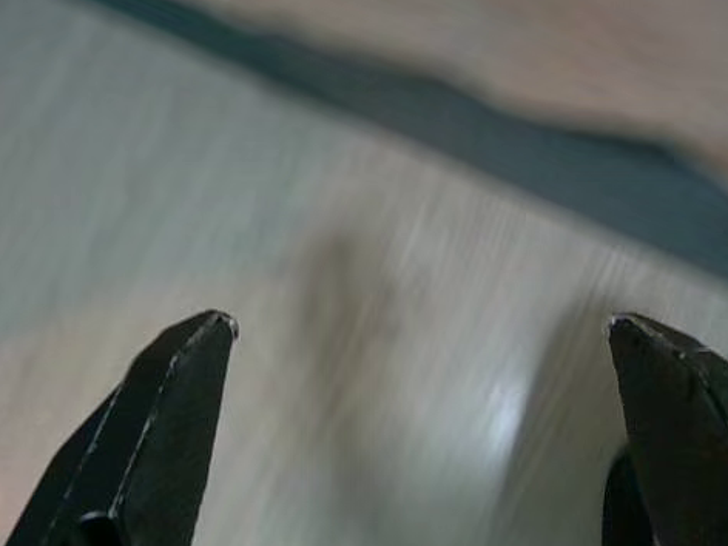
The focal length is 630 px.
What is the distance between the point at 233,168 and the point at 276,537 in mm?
331

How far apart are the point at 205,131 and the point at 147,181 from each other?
74 mm

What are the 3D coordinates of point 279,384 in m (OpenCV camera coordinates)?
(-0.073, 0.097, 0.551)

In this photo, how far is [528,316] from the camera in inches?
21.02

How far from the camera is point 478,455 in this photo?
50.8 cm

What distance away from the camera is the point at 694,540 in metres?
0.08

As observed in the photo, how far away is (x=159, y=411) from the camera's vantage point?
8.1cm

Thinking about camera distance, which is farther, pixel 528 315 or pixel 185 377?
pixel 528 315

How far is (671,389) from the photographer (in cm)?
9.0

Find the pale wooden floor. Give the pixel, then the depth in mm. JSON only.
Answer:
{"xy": [272, 364], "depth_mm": 556}

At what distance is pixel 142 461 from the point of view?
75 mm

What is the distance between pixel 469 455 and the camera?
509mm

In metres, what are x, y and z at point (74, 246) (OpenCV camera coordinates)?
(-0.278, -0.026, 0.609)

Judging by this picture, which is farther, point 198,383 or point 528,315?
point 528,315

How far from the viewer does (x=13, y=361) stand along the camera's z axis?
0.61 m

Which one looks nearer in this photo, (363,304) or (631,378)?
(631,378)

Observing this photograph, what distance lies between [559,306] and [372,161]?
0.21 meters

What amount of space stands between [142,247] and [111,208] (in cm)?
5.1
